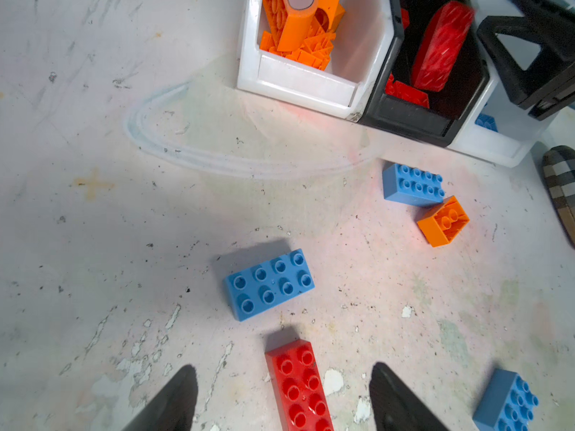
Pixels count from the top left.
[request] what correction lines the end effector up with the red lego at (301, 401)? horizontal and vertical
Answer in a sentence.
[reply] The sideways and vertical offset from the gripper's axis to the red lego at (301, 401) is 1.3 cm to the right and 8.5 cm down.
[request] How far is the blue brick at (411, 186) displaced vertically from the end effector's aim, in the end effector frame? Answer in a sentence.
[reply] On the wrist cam picture, the blue brick at (411, 186) is away from where the fingers aim, vertically, by 1.3 cm up.
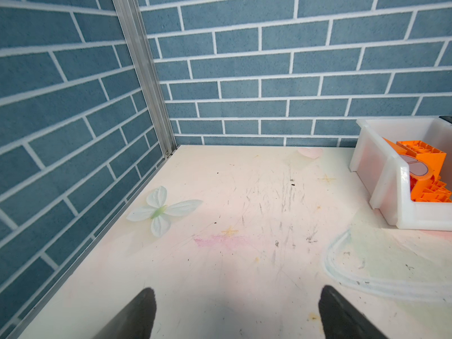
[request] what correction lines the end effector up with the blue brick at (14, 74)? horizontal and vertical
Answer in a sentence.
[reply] The sideways and vertical offset from the gripper's axis to the blue brick at (14, 74) is 27.8 cm to the left and 9.3 cm up.
